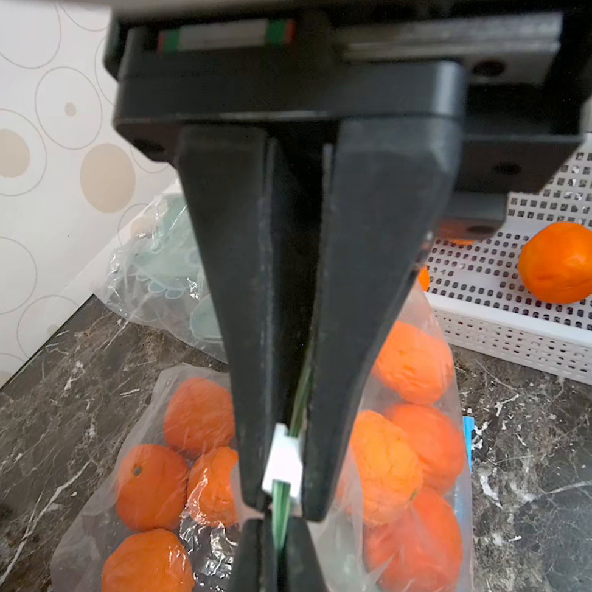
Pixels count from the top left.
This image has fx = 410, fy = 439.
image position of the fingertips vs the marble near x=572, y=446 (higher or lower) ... lower
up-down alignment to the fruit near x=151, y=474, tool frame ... down 20.3 centimetres
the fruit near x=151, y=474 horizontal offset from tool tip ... left 10.9 centimetres
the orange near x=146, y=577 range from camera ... 31.9 centimetres
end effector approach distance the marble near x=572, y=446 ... 20.2 centimetres
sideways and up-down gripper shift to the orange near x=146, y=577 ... left 9.9 centimetres / down 23.5 centimetres
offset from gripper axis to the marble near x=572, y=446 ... right 26.0 centimetres / down 17.5 centimetres
